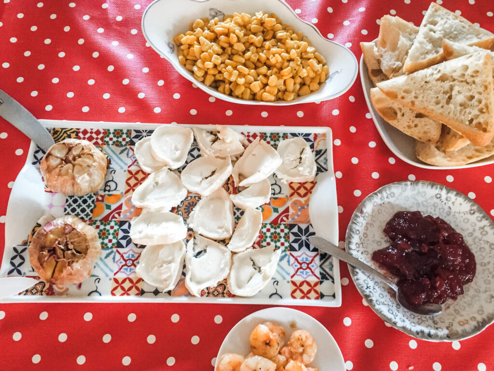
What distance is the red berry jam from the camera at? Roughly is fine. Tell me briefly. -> Looks like 17 in.
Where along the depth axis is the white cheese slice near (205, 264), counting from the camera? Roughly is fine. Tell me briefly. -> Close to 17 in.
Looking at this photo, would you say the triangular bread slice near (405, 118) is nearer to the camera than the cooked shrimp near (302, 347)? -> no
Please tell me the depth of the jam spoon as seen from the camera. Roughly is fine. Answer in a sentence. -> It's roughly 17 in from the lens.
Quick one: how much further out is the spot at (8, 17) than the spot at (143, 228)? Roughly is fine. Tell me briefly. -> Around 5 in, I think.
